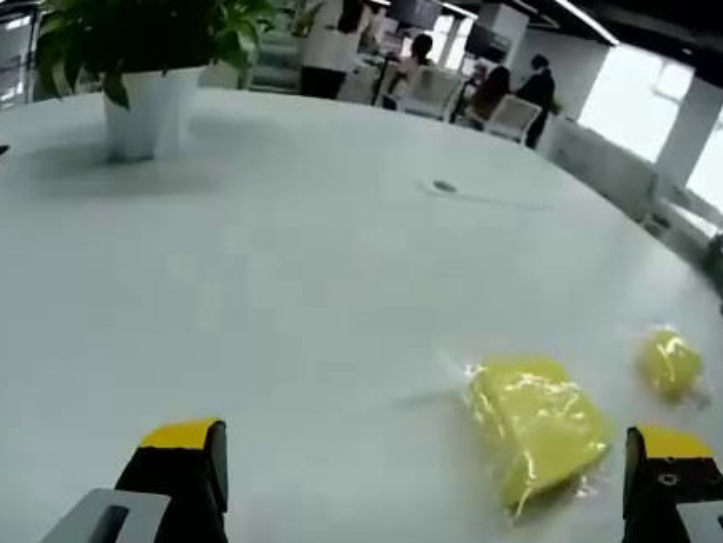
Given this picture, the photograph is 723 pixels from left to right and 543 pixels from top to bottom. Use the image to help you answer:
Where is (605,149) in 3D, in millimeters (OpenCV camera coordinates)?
(840, -435, 972)

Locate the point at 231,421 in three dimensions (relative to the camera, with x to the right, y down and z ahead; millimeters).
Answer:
(-77, 84, 179)

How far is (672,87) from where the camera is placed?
295.6 centimetres

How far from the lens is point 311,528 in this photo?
0.14m

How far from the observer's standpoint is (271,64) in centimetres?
260.1

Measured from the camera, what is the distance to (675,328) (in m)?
0.36

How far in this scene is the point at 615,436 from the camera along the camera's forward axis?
0.21 m

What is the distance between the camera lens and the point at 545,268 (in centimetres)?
40.8

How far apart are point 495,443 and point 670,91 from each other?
18.485 ft

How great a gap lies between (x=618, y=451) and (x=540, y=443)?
0.385 ft

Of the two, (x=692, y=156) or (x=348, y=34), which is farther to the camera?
(x=692, y=156)

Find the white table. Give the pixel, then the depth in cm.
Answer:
(291,278), 29.1 cm

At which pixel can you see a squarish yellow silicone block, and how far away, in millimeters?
(538, 428), 164 millimeters

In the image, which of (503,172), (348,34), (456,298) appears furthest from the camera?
(348,34)

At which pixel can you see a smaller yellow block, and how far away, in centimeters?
[672,361], 23.7 centimeters

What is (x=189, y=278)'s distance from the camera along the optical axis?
0.26 m

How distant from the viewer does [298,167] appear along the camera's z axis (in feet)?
1.57

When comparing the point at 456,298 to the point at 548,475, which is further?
the point at 456,298

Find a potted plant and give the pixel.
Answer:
(151,35)

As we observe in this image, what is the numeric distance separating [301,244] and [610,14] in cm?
529.8

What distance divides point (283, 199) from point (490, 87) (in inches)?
123.11
